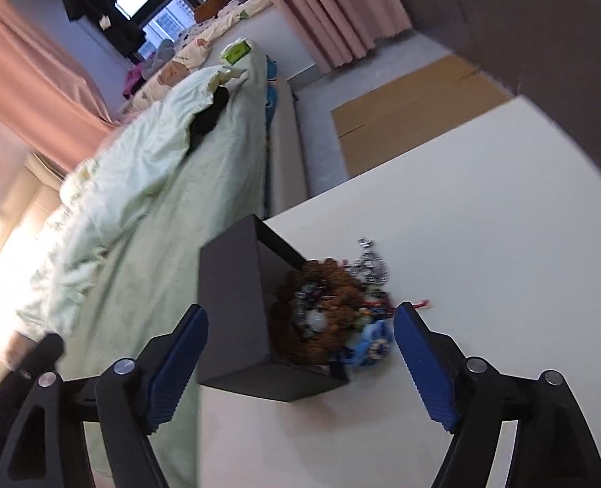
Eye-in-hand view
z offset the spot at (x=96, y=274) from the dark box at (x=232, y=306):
555 mm
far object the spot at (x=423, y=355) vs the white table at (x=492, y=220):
The white table at (x=492, y=220)
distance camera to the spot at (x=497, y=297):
180 mm
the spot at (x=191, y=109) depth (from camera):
717 mm
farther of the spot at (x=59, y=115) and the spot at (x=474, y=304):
The spot at (x=59, y=115)
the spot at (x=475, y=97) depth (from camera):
850 mm
